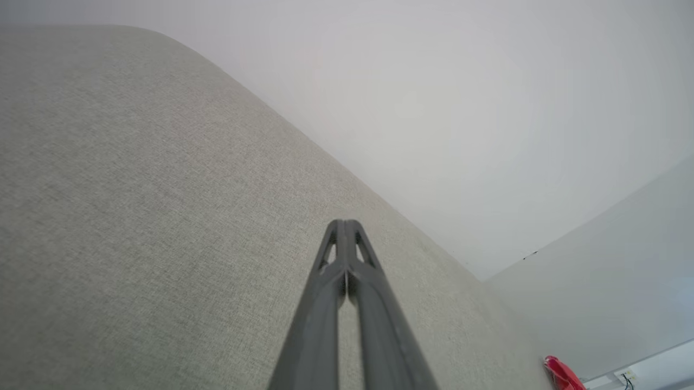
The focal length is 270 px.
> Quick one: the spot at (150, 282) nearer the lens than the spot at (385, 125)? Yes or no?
yes
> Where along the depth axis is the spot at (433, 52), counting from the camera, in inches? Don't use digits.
twenty-one inches
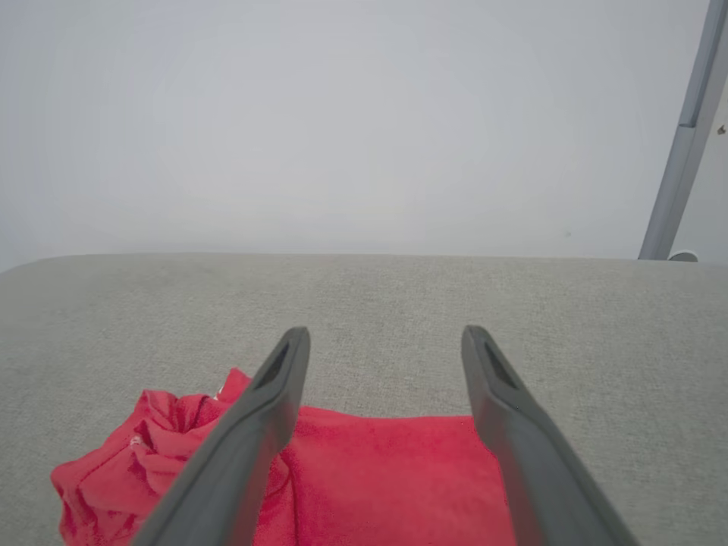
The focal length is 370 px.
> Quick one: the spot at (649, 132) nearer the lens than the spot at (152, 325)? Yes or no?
no
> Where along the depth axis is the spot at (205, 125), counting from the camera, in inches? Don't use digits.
twenty-two inches
